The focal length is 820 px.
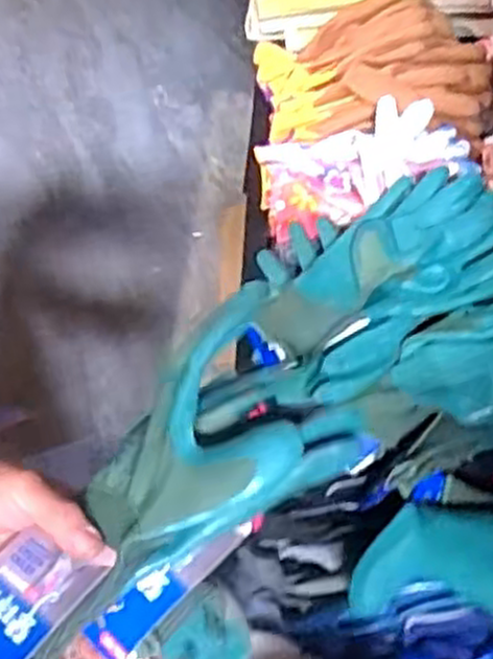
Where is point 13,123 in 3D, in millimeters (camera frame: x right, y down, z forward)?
(-572, -502, 1983)

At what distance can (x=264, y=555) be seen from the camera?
0.691 meters

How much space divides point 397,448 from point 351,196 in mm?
302

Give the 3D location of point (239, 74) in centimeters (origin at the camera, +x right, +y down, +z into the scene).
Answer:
(-1.9, -59.4, 194.9)

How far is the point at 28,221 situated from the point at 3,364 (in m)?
0.336

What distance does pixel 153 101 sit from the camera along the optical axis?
6.313ft

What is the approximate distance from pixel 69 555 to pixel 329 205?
0.556 metres

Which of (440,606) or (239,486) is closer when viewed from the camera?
(239,486)

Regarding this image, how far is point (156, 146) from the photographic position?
6.358 ft

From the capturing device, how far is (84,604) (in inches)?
15.30

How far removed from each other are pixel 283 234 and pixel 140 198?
0.944 meters

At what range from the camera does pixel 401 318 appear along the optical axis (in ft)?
2.375

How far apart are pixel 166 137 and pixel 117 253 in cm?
37.6

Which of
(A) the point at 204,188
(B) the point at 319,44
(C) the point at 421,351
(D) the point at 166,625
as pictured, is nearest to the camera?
(D) the point at 166,625

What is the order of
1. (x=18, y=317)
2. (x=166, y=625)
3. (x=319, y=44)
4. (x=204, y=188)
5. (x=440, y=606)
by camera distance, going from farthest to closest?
(x=204, y=188), (x=18, y=317), (x=319, y=44), (x=440, y=606), (x=166, y=625)

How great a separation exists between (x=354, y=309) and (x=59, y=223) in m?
1.144

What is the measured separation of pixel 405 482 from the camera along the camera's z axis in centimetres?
61.9

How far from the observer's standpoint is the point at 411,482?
2.031 ft

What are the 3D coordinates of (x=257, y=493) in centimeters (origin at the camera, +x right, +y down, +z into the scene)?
(0.5, 8.1, 40.1)

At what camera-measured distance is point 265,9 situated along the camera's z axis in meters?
1.024

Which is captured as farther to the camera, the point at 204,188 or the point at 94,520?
the point at 204,188

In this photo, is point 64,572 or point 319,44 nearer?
point 64,572

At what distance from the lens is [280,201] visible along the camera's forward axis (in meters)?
0.901
